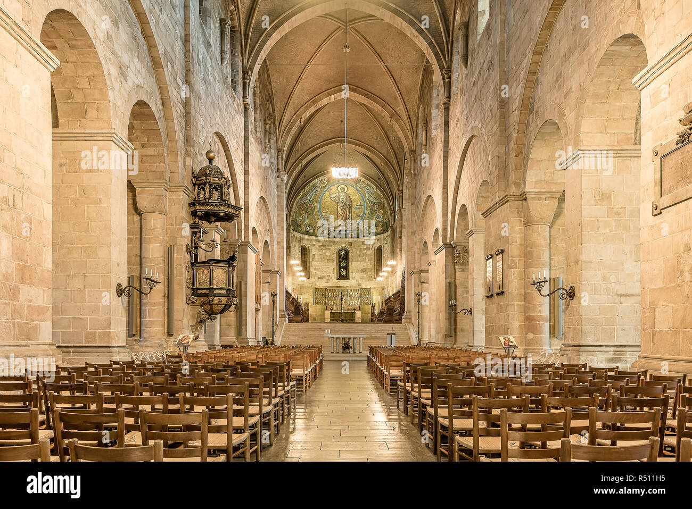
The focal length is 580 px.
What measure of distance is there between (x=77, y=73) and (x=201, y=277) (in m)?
5.15

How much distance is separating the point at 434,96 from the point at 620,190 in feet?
51.1

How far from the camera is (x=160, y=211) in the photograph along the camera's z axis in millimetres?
13102

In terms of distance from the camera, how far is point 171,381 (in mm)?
5914

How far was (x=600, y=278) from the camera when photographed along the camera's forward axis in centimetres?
965

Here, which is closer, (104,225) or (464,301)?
(104,225)

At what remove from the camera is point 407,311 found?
2898 centimetres

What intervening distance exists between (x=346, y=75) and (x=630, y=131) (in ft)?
62.6

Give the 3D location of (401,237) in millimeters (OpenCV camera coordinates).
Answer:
(3350, -1026, 34719)

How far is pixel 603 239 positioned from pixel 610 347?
179cm

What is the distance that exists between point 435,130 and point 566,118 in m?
13.7

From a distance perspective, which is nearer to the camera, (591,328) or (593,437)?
(593,437)

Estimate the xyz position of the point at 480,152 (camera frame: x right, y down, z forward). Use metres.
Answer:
(3.77, -2.86, 16.11)

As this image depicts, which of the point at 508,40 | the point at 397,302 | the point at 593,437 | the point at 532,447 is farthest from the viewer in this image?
the point at 397,302

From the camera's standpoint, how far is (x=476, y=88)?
16422 millimetres

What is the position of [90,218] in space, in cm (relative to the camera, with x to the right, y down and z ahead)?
(-434, -62, 980)

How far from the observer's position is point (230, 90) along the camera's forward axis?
64.8 feet

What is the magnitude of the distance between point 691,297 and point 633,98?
15.6 feet

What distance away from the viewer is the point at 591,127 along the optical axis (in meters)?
9.70

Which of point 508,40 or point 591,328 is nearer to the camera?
point 591,328

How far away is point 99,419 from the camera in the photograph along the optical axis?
3385mm

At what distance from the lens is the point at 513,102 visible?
43.5ft

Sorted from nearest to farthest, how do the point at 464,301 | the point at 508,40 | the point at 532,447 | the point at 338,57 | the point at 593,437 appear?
the point at 593,437, the point at 532,447, the point at 508,40, the point at 464,301, the point at 338,57
